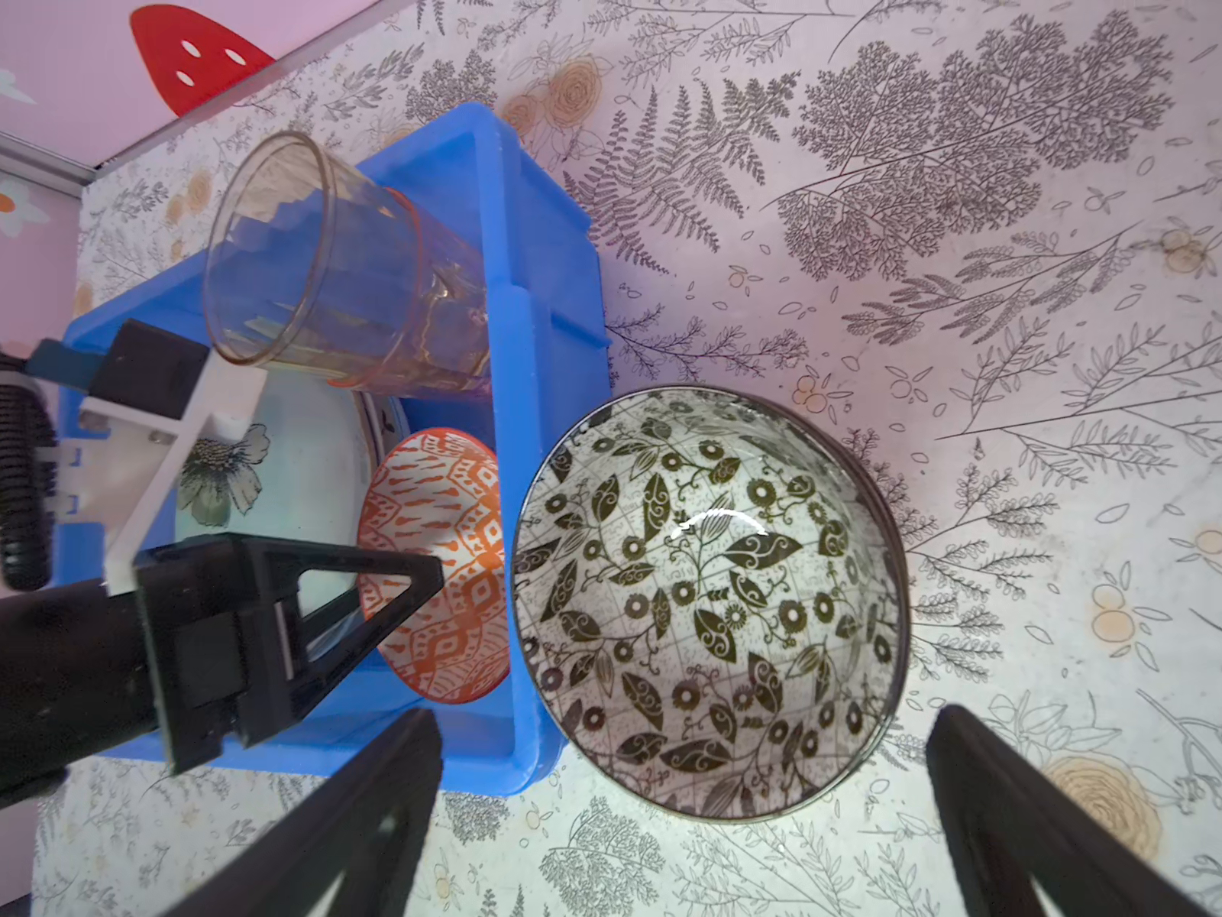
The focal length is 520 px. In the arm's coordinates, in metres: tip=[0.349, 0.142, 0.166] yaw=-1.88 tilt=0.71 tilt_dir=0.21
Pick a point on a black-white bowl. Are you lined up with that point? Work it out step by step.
Black-white bowl: at (706, 596)
Spot straight below the gripper: (784, 638)
Offset right in the image ≈ -0.030 m
Offset up in the image ≈ 0.012 m
Image right, in the arm's axes = (cos(yaw), sin(yaw)) = (cos(-1.88), sin(-1.88)) = (-0.304, -0.953)
Image up, in the arm's axes = (-sin(yaw), cos(yaw)) = (0.953, -0.304)
Move = offset right × image right + offset up × image up = -0.030 × (-0.304, -0.953) + 0.012 × (0.953, -0.304) = (0.021, 0.025) m
Goal = tip + move = (0.349, 0.142) + (0.021, 0.025) = (0.370, 0.167) m
Distance to move = √(0.021² + 0.025²) = 0.033 m
Lined up (within 0.02 m)? 0.033 ≥ 0.02, so no
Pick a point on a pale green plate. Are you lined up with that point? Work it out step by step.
Pale green plate: at (302, 460)
Spot straight below the gripper: (784, 638)
Offset right in the image ≈ -0.315 m
Offset up in the image ≈ 0.077 m
Image right, in the arm's axes = (cos(yaw), sin(yaw)) = (cos(-1.88), sin(-1.88)) = (-0.304, -0.953)
Image up, in the arm's axes = (-sin(yaw), cos(yaw)) = (0.953, -0.304)
Move = offset right × image right + offset up × image up = -0.315 × (-0.304, -0.953) + 0.077 × (0.953, -0.304) = (0.169, 0.277) m
Goal = tip + move = (0.349, 0.142) + (0.169, 0.277) = (0.518, 0.419) m
Distance to move = √(0.169² + 0.277²) = 0.324 m
Lined up (within 0.02 m)? 0.324 ≥ 0.02, so no
